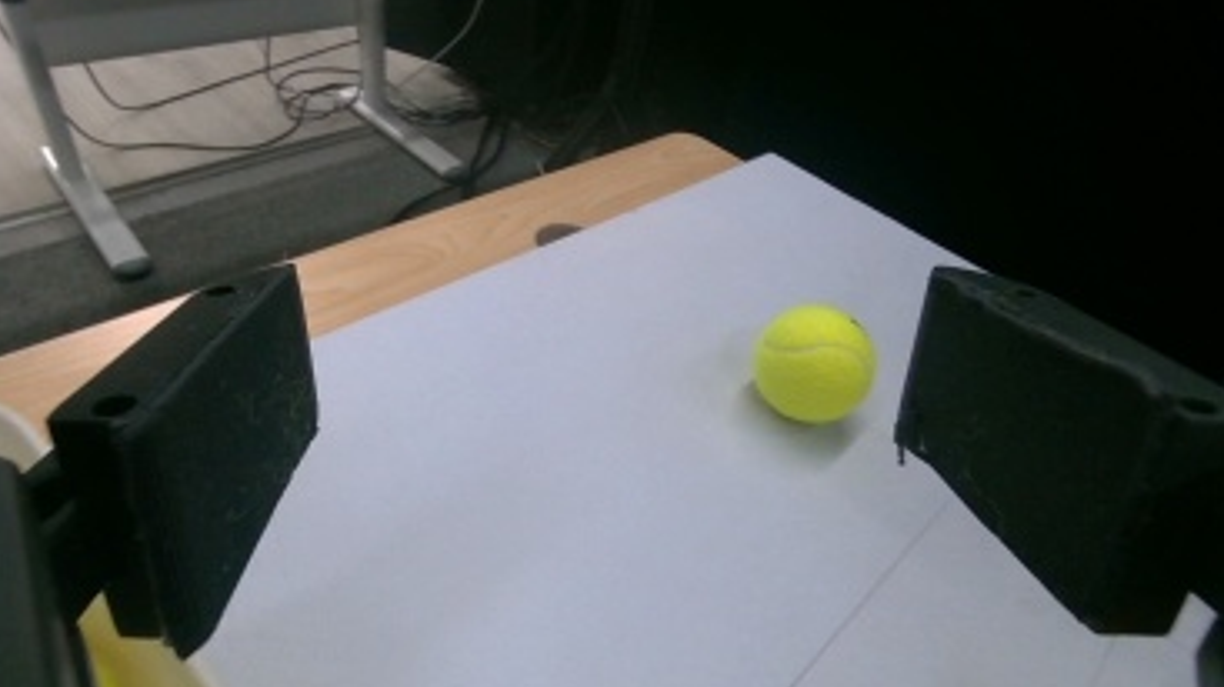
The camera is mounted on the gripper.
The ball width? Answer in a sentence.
Width-wise, the ball comes in at 6.5 centimeters.
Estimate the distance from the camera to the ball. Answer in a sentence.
The distance from the camera to the ball is 38.5 centimeters.
